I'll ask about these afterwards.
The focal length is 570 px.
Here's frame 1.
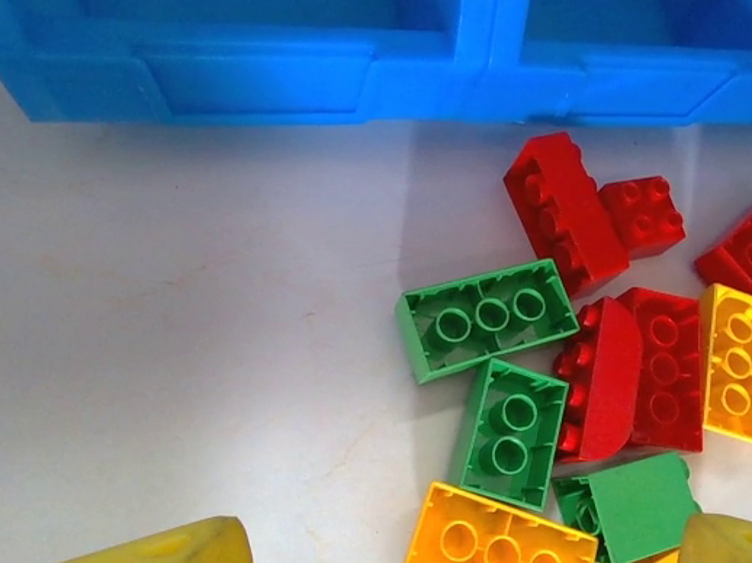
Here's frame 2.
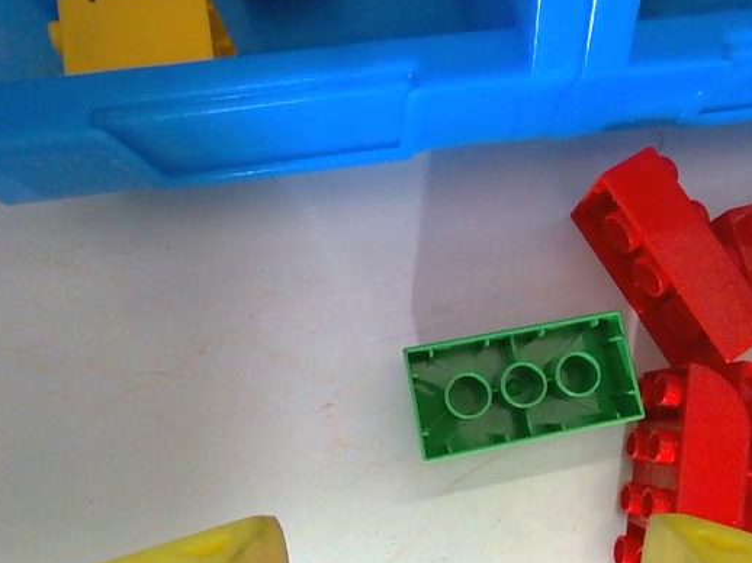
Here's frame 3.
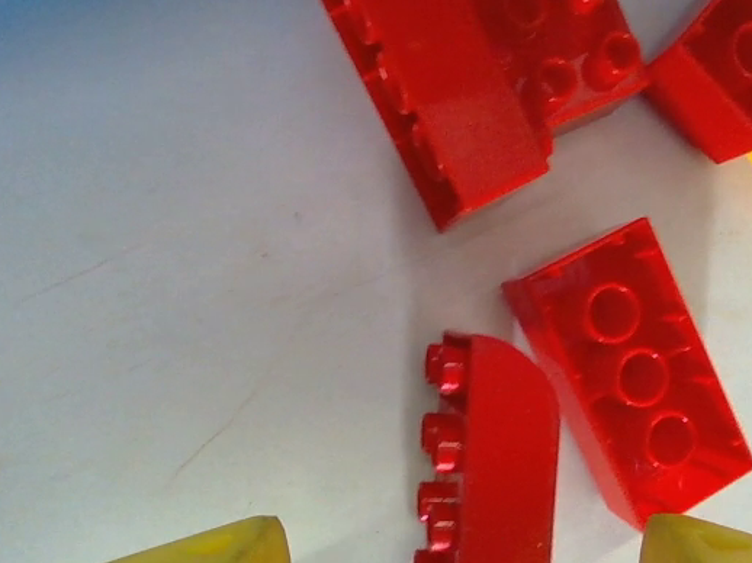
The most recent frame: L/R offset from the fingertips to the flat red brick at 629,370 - 3.7 cm to the right
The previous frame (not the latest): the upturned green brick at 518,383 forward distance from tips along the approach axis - 7.2 cm
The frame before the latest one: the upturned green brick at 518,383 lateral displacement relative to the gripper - 1.6 cm to the right
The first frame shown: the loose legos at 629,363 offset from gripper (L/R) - 6.2 cm to the right
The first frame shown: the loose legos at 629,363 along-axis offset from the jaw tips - 11.7 cm
